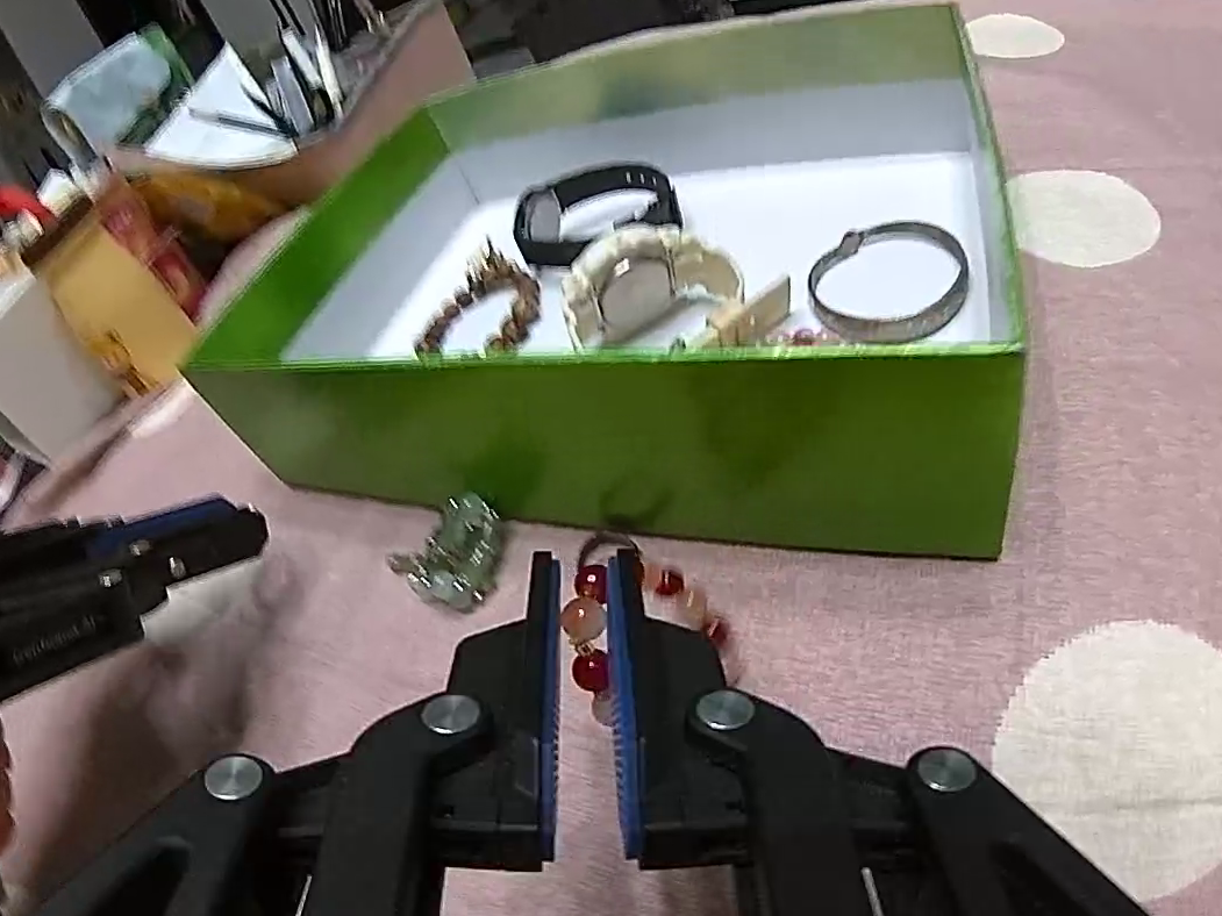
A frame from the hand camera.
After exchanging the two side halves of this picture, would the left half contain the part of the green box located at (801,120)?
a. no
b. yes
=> b.
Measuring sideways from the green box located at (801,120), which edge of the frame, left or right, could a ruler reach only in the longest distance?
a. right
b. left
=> b.
